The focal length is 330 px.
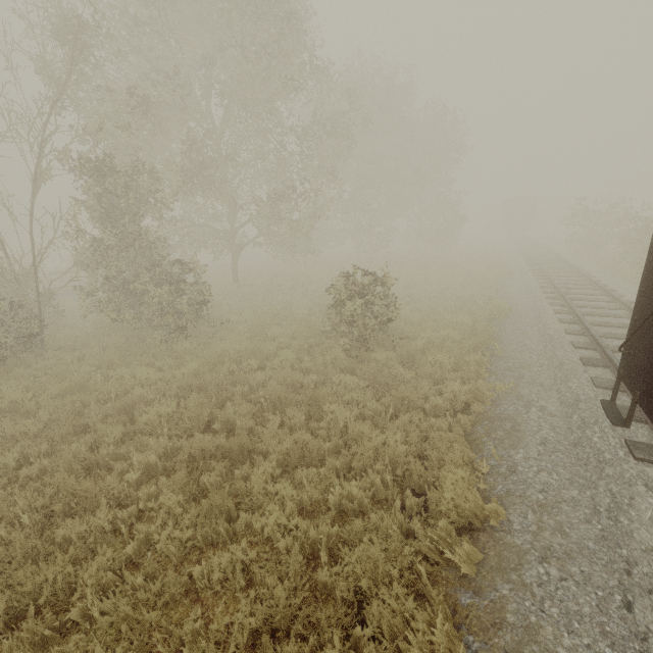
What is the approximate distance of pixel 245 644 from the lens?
123 inches

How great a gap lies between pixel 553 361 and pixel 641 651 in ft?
18.9

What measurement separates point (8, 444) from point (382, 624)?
269 inches

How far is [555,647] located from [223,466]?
438cm

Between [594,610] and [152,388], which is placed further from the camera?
[152,388]

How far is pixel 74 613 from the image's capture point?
10.5 ft

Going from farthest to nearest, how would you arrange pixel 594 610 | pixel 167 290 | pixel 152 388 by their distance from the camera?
pixel 167 290 → pixel 152 388 → pixel 594 610

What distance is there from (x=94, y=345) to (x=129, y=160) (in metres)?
7.33

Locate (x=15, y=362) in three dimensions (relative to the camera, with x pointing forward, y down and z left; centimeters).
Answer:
(895, 99, 852)

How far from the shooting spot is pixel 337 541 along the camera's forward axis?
13.3 feet

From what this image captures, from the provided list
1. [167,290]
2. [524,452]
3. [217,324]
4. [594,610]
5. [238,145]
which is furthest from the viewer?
[238,145]

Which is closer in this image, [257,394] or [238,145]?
[257,394]

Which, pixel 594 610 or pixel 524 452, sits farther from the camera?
pixel 524 452

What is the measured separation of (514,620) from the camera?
279 centimetres

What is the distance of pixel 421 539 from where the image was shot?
12.2 ft

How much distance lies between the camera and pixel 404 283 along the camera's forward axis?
17.0 metres

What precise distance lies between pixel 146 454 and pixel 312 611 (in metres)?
3.60

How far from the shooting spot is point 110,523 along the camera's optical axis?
4371mm

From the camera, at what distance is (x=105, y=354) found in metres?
8.88

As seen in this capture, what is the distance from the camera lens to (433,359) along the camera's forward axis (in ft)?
26.0

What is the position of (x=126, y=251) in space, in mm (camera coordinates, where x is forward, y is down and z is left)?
(10844, -2491, 6659)

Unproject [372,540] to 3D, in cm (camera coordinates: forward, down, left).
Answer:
(372, 244, -53)
